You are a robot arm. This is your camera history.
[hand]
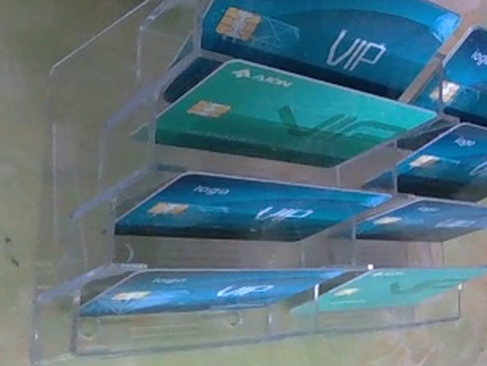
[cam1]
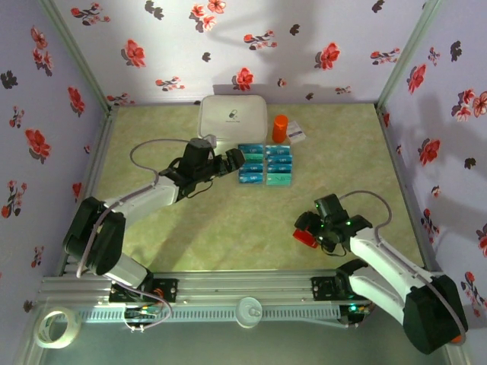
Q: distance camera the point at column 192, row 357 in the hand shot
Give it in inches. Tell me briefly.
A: The point at column 192, row 357 in the hand shot sits about 9.8 in away.
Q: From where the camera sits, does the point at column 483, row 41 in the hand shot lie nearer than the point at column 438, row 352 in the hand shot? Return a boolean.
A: true
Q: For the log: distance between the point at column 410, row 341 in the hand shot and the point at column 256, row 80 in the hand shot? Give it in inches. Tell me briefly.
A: It comes to 8.5 in.
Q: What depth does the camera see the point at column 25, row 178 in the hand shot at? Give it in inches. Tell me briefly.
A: Approximately 8.6 in.
